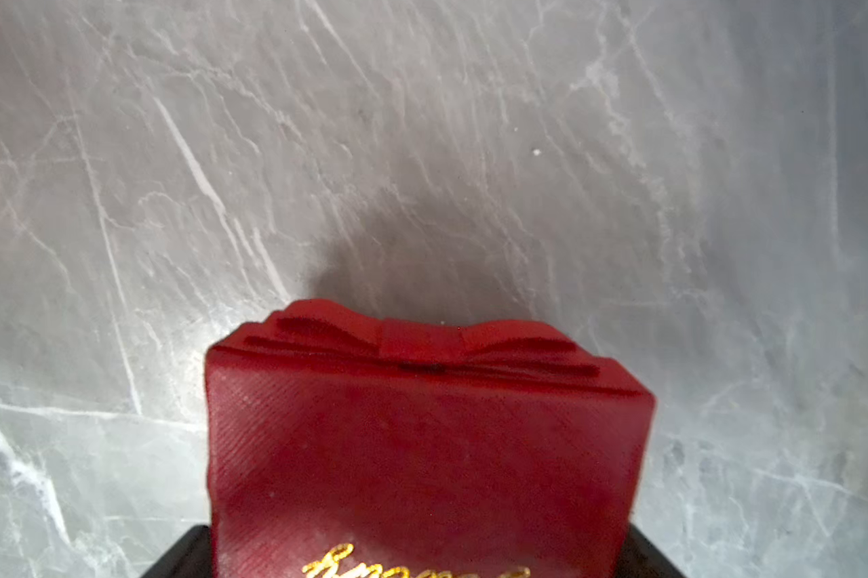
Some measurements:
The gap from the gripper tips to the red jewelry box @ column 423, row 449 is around 27 millimeters.
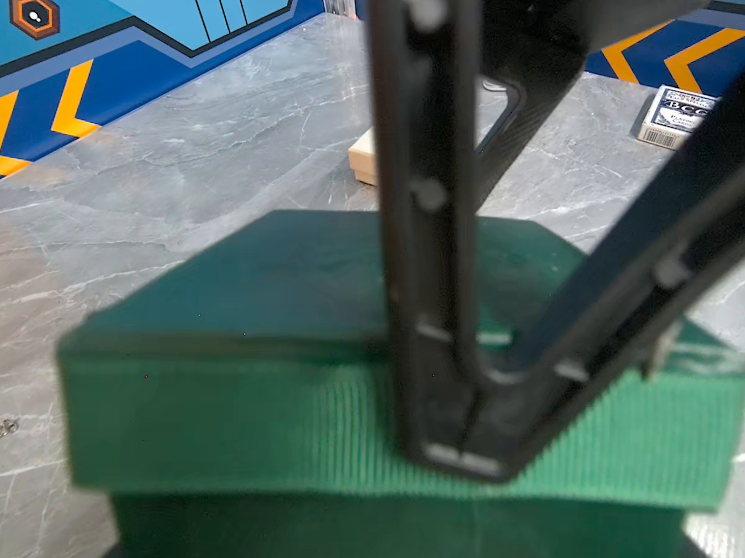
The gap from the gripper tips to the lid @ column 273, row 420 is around 54 millimeters.
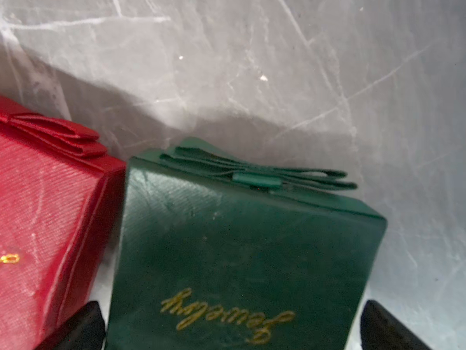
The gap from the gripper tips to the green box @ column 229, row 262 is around 25 millimeters.
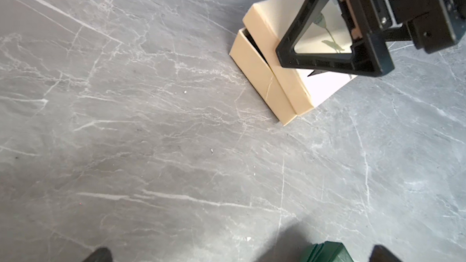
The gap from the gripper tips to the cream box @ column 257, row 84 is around 165 millimeters.
